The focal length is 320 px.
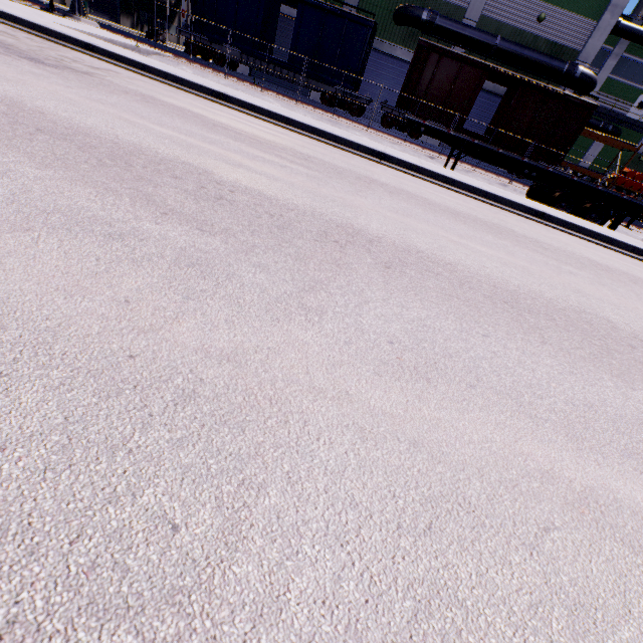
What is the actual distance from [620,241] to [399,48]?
22067 millimetres

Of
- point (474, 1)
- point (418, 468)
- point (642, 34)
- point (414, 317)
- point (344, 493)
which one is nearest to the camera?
point (344, 493)

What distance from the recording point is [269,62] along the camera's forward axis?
810 inches

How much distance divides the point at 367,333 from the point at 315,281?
0.61 m

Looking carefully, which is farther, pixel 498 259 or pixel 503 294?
pixel 498 259

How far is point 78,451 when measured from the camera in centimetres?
103

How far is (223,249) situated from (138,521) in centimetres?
184

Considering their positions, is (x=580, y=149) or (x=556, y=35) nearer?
(x=556, y=35)

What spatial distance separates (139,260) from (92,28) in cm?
2301

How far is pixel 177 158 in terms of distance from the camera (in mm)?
3854

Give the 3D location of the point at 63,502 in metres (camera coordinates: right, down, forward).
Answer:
(-0.73, 0.51, 0.91)

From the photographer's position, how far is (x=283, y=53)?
24.5 m

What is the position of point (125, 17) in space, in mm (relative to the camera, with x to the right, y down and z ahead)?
(-25621, -39644, 41938)

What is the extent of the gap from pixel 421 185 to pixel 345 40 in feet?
57.1

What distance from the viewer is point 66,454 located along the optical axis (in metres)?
1.01

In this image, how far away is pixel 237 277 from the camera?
2127 mm

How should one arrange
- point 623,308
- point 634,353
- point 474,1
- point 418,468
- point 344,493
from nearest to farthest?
point 344,493 < point 418,468 < point 634,353 < point 623,308 < point 474,1

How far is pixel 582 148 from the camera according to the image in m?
30.2

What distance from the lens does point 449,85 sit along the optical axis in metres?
19.5

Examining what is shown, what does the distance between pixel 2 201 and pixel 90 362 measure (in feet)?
5.23

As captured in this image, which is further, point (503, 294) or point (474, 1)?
point (474, 1)

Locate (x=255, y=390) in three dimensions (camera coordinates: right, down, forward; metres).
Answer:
(-0.29, 0.31, 1.43)

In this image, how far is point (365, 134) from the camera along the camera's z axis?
54.9 ft
